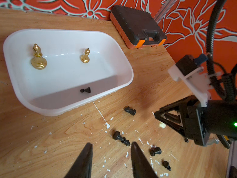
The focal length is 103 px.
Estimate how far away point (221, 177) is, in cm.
34.7
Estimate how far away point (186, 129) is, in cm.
20.1
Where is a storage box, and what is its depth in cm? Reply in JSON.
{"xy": [128, 70], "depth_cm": 28.3}
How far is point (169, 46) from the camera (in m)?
0.66
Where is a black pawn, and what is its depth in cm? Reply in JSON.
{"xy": [86, 90], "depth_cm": 25.3}
